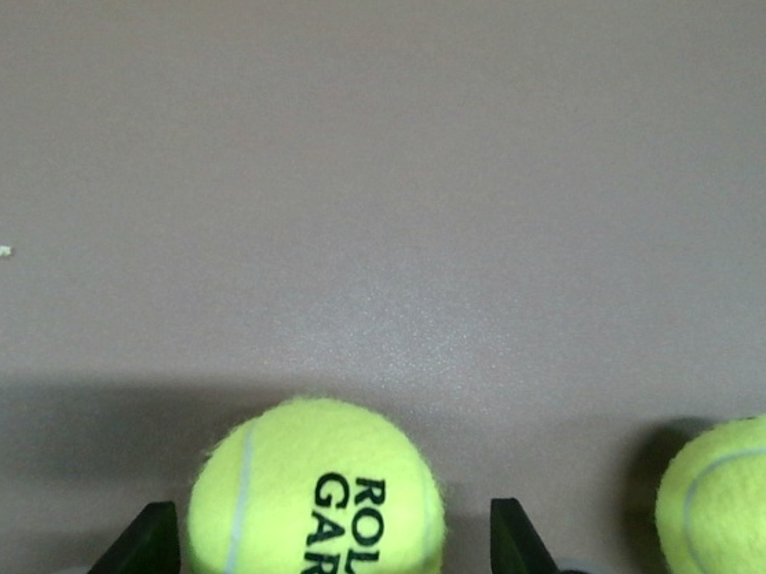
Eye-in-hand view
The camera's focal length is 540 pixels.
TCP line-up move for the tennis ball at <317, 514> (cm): 0.2 left, then 2.2 up
